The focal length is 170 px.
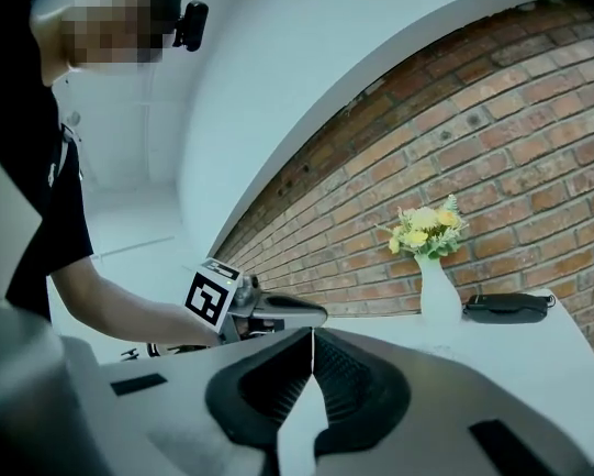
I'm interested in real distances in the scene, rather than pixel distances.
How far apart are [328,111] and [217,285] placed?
517 millimetres

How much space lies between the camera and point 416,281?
394 mm

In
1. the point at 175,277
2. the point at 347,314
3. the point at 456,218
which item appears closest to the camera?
the point at 456,218

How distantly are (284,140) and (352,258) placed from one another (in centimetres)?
45.5

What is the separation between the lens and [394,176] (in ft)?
1.282

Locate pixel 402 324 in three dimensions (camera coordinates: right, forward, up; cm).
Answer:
(30.5, 39.5, -25.8)

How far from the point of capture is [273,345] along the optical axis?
0.084 metres

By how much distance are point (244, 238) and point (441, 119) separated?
1176 mm

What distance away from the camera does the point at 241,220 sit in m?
1.138

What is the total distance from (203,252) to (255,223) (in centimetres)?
102.0

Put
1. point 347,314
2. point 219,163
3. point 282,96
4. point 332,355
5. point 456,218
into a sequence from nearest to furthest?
point 332,355, point 456,218, point 282,96, point 347,314, point 219,163

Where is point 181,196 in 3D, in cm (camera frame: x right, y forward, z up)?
(-167.4, 216.4, 60.0)

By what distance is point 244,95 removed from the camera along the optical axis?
0.608 metres

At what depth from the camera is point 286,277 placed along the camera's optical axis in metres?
0.866

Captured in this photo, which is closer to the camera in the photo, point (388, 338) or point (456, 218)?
point (456, 218)

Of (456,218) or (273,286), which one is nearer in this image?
(456,218)

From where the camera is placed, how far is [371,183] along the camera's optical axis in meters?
0.444

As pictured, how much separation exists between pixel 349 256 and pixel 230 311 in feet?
1.484

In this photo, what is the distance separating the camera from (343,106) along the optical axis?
1.320 feet

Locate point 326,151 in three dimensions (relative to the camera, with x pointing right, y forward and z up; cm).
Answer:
(9.8, 53.4, 30.4)

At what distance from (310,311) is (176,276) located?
2.735 meters

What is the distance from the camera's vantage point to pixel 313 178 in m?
0.604

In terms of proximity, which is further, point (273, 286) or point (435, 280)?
point (273, 286)
